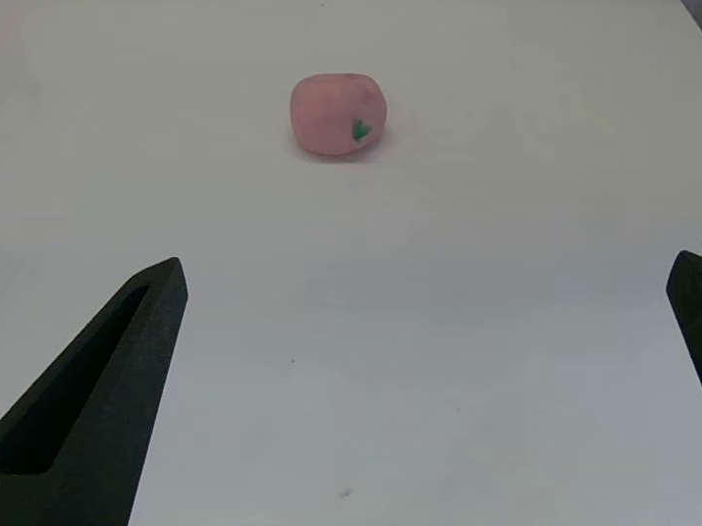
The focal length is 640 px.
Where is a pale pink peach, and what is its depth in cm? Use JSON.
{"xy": [338, 98], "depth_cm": 39.9}
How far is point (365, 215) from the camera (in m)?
0.39
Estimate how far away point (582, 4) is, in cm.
60.4
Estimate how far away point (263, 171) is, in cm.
41.6
